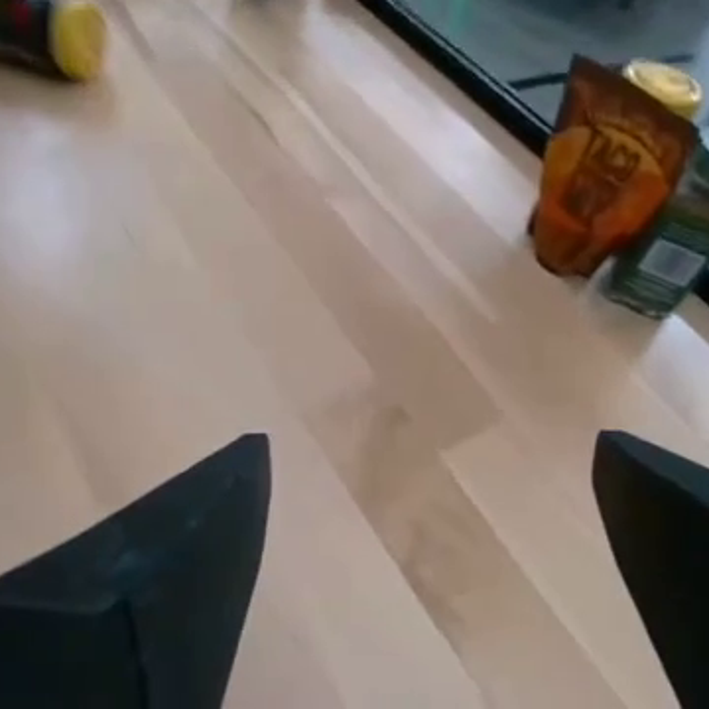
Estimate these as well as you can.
(1) If the yellow cap seen at [77, 40] started tipping sideways toward the packet seen at [621, 140], which side of the yellow cap seen at [77, 40], right or left as the camera sees it, would need a brace?
Solution: right
(2) If the packet seen at [621, 140] were in the middle of the frame, which direction, right or left, would the camera turn to put the yellow-capped jar seen at [38, 32] there instead?
Solution: left
